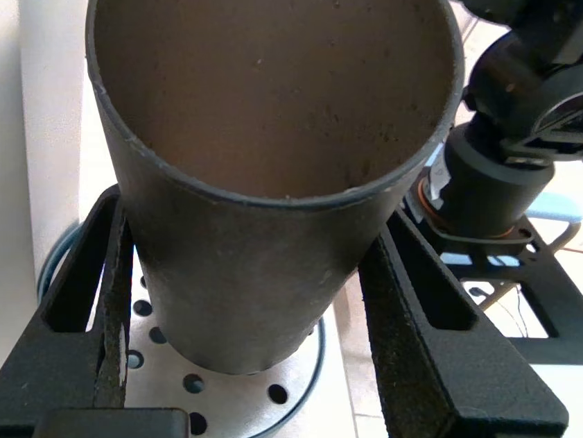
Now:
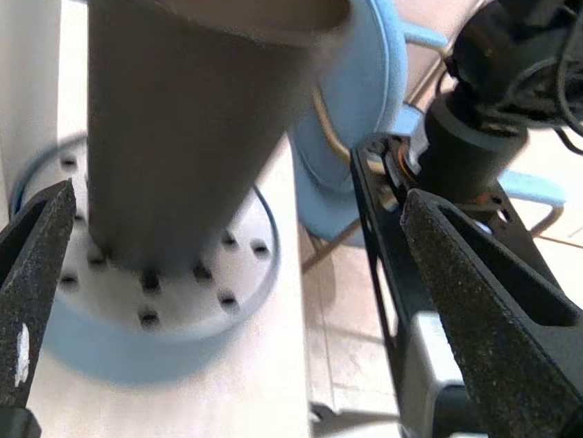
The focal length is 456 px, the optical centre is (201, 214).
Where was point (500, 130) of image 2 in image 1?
[526, 163]
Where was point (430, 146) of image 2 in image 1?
[451, 180]
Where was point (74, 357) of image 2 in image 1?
out of view
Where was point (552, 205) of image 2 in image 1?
[569, 222]
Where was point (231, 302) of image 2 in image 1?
[286, 398]
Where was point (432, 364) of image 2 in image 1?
hidden
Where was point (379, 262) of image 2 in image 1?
hidden
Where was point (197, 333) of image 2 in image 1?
out of view
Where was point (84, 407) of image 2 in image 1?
out of view
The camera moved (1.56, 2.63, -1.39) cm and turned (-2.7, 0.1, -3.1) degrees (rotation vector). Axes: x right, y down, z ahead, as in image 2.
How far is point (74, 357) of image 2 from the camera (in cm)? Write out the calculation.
Same point in image 1: out of view, so can't triangulate
Depth by eye ≈ 18.6 cm
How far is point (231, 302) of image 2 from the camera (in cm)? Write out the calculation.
Same point in image 1: (286, 398)
Lens distortion: small
Without the rotation = (286, 398) rotated by (2.7, -0.1, 3.1) degrees = (274, 378)
Disparity in y = 378 - 302 = 76 px
Pixels from centre = 378 - 214 = 164 px
Depth = (focal length · move down - pixels from centre · move ahead) / disparity = (456 · 2.63 - 164 · (-1.39)) / 76 = (1199.28 - (-227.96)) / 76 = 1427.24 / 76 = 18.8 cm
